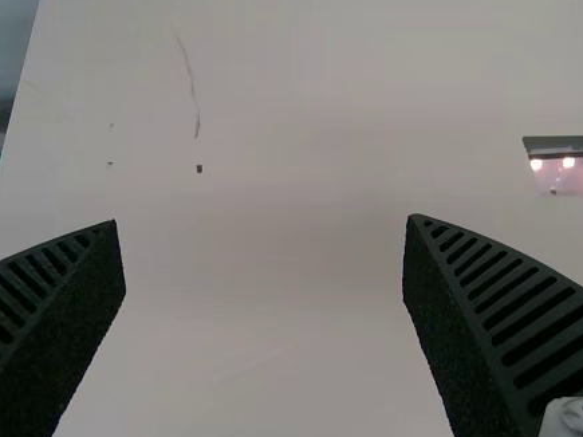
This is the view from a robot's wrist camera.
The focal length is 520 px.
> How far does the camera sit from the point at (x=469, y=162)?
357 millimeters.
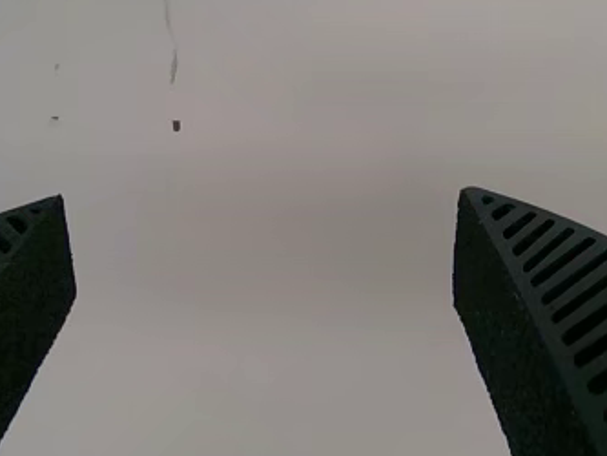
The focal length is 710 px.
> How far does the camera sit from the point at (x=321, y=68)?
357 millimeters.
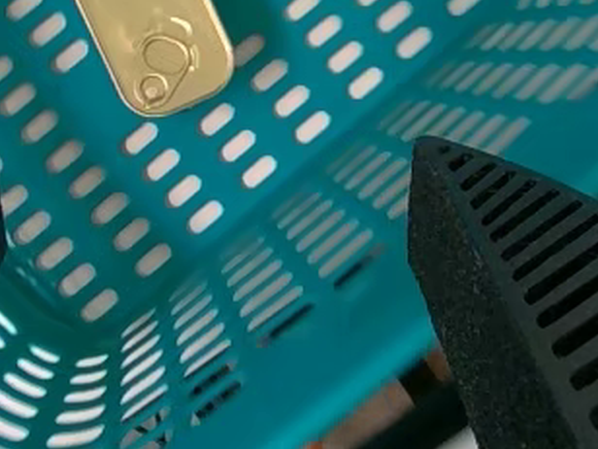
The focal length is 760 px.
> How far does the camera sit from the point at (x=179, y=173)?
398 millimeters.
